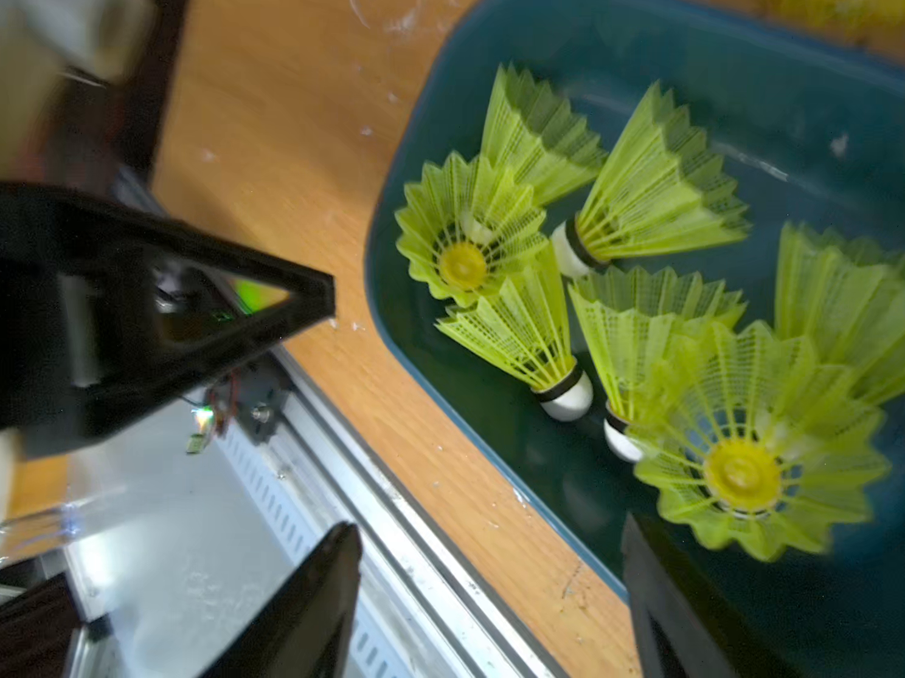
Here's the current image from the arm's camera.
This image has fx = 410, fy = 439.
is the motion-blurred shuttlecock @ 760,461 more right than the gripper fingers

Yes

Is the dark teal plastic storage box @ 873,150 on the left or right of the gripper as seen in the photo?

right

How far ahead of the fingertips is the motion-blurred shuttlecock @ 760,461, measured along the gripper's pointing direction in centimeters? Leave out the unit.

5.0

